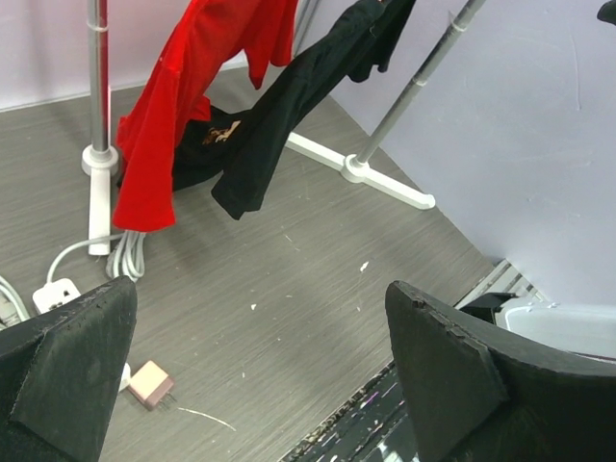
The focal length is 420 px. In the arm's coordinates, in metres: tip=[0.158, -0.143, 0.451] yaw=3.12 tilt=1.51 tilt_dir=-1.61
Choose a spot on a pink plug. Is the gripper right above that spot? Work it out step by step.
Pink plug: at (150, 383)
Spot straight below the gripper: (153, 461)
Gap right in the picture ~ -0.019 m
Gap up in the picture ~ 0.082 m
Picture right, in the arm's axes = (cos(yaw), sin(yaw)) = (cos(3.12), sin(3.12)) = (-1.000, 0.022)
Picture up, in the arm's axes = (-sin(yaw), cos(yaw)) = (-0.022, -1.000)
Move = gap right * picture right + gap up * picture up = -0.019 * (-1.000, 0.022) + 0.082 * (-0.022, -1.000) = (0.017, -0.082) m
Goal = tip + move = (0.158, -0.143) + (0.017, -0.082) = (0.175, -0.225) m
Distance to move = sqrt(0.017**2 + (-0.082)**2) = 0.084 m
Lined up (within 0.02 m)? 0.084 >= 0.02, so no
